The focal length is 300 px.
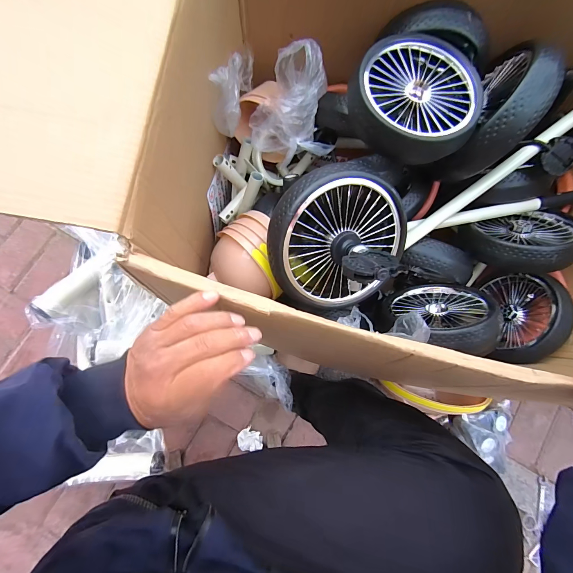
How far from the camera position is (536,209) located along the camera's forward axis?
620mm

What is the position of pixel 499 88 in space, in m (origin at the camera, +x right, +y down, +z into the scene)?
(0.357, -0.332, 0.507)

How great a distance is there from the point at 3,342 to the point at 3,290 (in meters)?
0.13

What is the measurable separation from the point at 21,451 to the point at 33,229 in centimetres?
78.6

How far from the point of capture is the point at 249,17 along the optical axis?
54.5 cm

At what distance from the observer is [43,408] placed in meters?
0.23

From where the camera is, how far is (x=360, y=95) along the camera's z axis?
17.87 inches

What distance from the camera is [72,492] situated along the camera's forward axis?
2.376 ft

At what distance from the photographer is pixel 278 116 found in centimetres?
54.5

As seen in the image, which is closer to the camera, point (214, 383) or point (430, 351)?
point (214, 383)

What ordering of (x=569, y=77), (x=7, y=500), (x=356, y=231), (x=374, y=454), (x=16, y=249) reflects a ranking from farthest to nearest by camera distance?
(x=16, y=249) > (x=569, y=77) > (x=356, y=231) > (x=374, y=454) > (x=7, y=500)

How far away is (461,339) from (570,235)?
305mm

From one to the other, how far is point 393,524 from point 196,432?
561 millimetres

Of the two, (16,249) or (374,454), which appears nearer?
(374,454)

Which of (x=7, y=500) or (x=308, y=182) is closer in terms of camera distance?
(x=7, y=500)

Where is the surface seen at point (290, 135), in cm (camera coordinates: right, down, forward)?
(0.7, -28.1, 56.2)

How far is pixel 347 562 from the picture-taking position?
1.036 ft

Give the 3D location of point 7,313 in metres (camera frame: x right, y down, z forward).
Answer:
(-0.704, 0.069, 0.763)

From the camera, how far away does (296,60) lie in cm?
54.1

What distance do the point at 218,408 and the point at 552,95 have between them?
879mm

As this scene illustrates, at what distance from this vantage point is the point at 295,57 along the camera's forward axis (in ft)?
1.75

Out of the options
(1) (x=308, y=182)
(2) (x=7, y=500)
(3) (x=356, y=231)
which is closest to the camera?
(2) (x=7, y=500)

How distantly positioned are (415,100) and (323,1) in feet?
0.88
